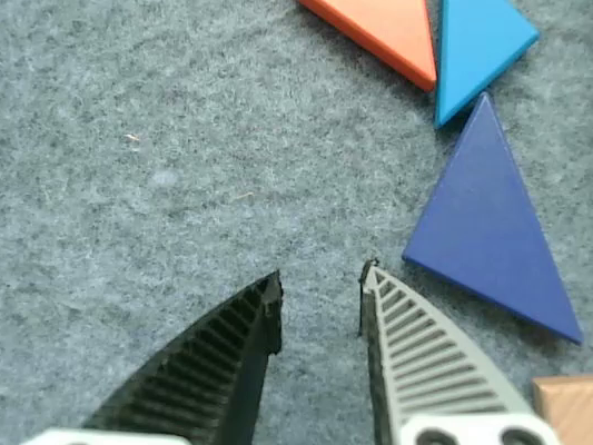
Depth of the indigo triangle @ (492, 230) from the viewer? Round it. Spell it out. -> five inches
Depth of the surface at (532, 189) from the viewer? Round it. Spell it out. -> five inches
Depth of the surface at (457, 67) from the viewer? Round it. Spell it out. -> five inches
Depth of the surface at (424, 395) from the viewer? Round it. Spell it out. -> three inches
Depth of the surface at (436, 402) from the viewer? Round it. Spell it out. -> three inches
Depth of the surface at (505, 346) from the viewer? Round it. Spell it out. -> five inches
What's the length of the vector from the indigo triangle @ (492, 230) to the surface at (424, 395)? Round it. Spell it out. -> two inches
